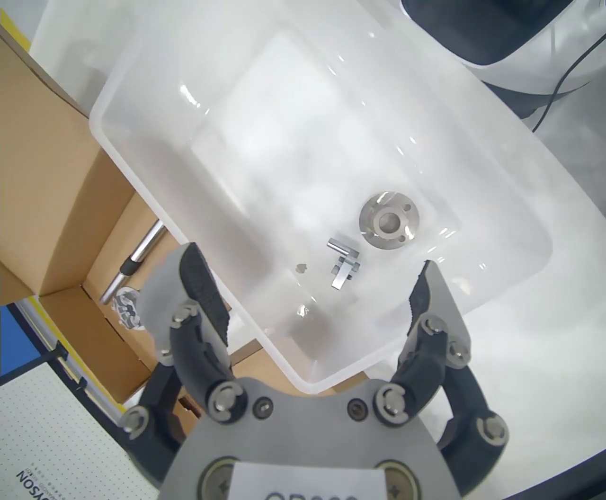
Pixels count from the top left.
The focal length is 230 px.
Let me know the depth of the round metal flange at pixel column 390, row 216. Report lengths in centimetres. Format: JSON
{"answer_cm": 21.8}
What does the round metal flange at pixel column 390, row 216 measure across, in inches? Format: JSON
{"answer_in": 2.2}
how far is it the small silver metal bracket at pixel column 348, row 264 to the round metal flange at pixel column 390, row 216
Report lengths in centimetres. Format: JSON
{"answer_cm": 6.4}
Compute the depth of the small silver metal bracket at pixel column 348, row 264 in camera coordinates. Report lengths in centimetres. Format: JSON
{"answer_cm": 24.0}
